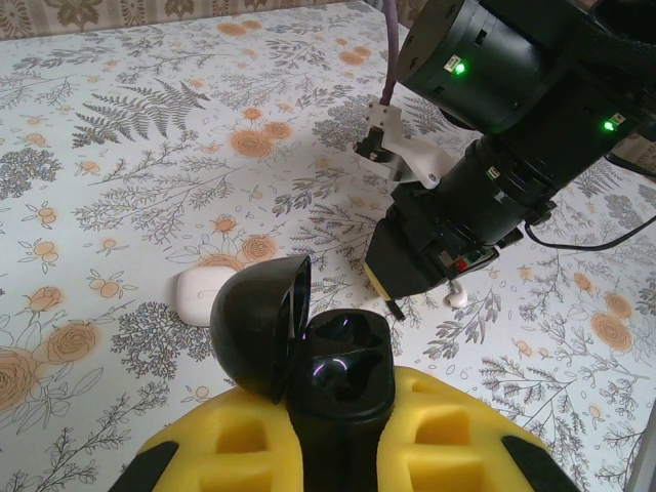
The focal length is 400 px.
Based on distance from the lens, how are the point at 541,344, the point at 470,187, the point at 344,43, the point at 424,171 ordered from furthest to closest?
the point at 344,43 > the point at 541,344 > the point at 424,171 > the point at 470,187

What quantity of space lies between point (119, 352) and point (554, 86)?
0.30 metres

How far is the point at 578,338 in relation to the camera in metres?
0.36

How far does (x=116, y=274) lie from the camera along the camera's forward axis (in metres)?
0.29

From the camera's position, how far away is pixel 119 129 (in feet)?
1.28

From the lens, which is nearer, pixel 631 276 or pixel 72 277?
pixel 72 277

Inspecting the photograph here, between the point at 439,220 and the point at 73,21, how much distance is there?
1.788 feet

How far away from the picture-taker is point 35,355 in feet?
0.81

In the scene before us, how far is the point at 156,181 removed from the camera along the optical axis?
35.9 centimetres

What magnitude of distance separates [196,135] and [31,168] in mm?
147

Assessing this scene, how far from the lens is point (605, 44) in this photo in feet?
0.55

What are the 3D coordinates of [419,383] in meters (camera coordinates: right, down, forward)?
(0.018, 0.028, 0.080)

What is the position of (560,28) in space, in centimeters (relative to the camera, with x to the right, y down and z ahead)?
(10.1, -9.6, 17.4)

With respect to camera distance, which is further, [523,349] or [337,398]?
[523,349]

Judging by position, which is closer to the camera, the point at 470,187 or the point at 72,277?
the point at 470,187

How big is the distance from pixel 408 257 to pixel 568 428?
18.3 centimetres

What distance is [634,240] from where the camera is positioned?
0.48 m

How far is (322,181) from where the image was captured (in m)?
0.41

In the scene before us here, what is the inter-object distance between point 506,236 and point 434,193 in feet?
0.21

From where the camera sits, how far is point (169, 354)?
265mm

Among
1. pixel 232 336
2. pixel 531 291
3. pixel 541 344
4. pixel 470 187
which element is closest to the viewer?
pixel 232 336

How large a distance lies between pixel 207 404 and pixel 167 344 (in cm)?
22.0

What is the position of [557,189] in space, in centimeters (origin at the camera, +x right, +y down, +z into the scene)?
(12.9, -3.3, 22.6)
